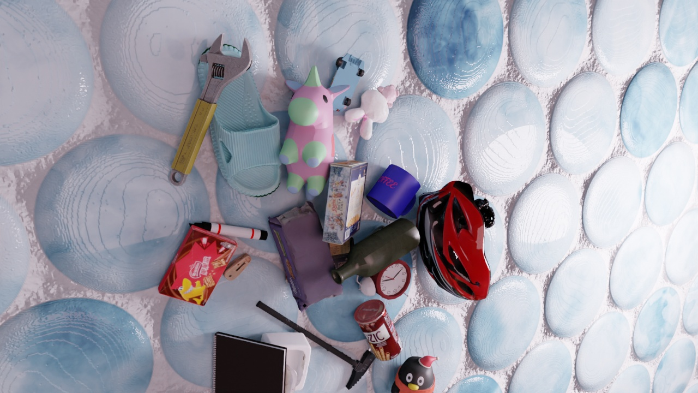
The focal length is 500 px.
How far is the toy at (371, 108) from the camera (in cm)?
99.9
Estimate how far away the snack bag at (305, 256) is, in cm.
96.5
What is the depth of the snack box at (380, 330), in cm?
109.9
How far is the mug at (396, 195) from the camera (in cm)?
104.8
